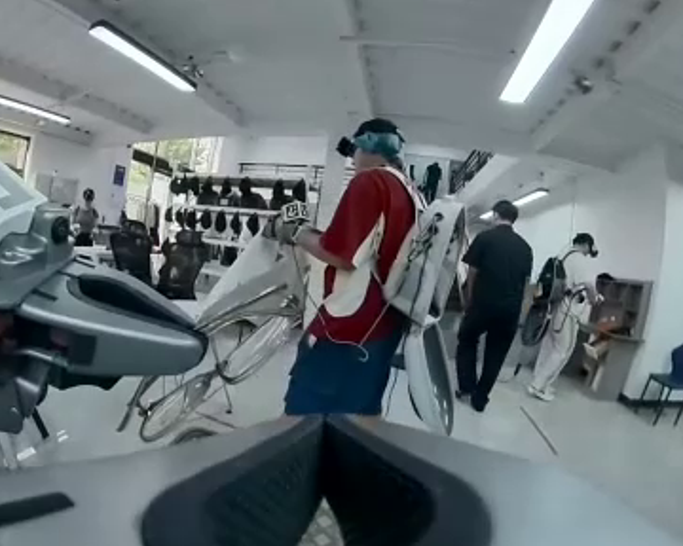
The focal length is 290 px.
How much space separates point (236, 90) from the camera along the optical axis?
297.0cm

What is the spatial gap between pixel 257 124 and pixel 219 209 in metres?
1.47

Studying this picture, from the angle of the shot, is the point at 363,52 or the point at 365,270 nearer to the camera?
the point at 365,270

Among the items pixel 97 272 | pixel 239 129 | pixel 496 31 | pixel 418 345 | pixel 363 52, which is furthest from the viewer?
pixel 239 129

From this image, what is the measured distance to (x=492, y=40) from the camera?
1.69 metres

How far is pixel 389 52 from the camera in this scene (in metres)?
2.10

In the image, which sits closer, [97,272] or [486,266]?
[97,272]

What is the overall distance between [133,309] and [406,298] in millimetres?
807

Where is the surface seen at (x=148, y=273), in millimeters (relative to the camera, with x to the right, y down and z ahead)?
(-1856, 6, 2424)

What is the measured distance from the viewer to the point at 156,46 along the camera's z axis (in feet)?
6.63

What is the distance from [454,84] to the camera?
2396 mm

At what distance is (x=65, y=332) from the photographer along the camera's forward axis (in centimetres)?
10.7

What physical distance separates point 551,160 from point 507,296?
7.605 feet

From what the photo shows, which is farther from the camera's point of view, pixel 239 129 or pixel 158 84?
pixel 239 129

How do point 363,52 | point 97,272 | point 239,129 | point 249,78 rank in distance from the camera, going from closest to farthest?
point 97,272
point 363,52
point 249,78
point 239,129

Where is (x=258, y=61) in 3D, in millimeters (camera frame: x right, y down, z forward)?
(-802, -2112, 2397)

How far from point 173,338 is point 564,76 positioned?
121.85 inches

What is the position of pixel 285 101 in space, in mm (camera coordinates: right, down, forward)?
(-685, -2155, 3224)

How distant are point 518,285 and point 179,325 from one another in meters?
2.42

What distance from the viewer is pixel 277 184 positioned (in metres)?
3.15

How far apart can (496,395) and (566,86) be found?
114.06 inches

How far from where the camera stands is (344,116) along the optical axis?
11.292ft

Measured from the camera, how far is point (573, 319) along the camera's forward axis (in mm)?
2223
